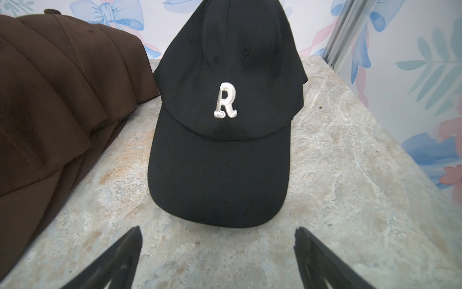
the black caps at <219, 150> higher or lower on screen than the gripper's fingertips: higher
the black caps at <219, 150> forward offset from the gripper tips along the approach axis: 0.093 m
